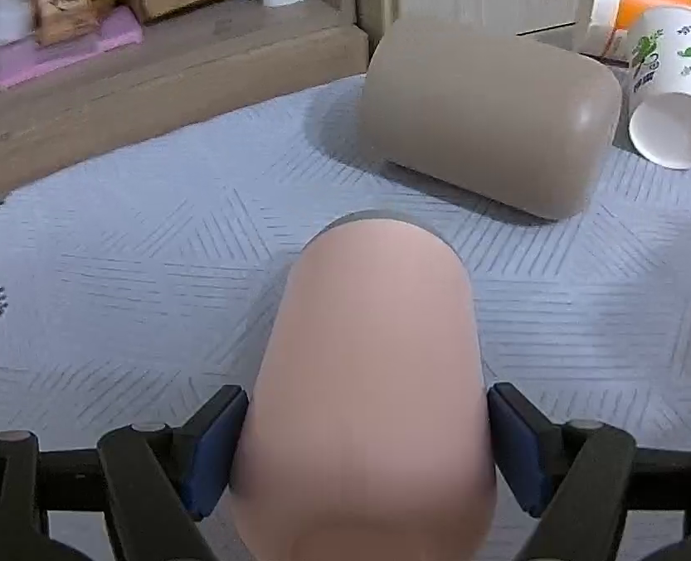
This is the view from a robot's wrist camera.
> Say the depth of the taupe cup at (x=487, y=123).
0.244 meters.
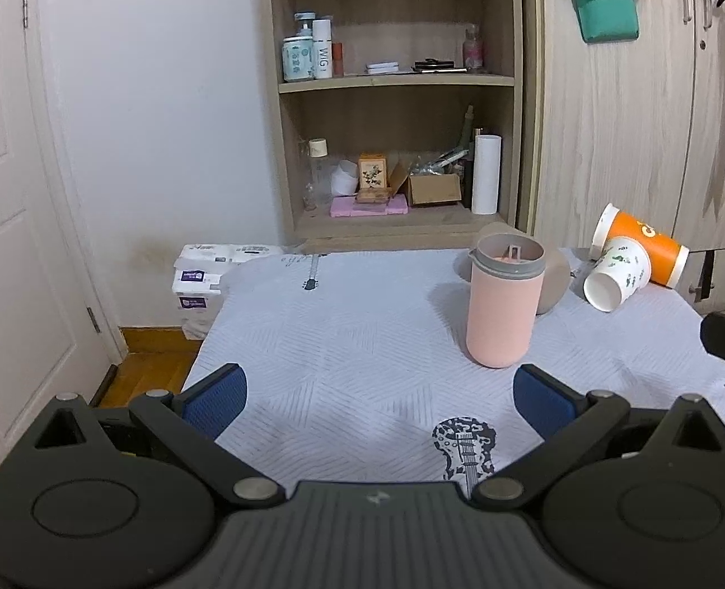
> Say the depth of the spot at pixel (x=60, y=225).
1.111 meters.
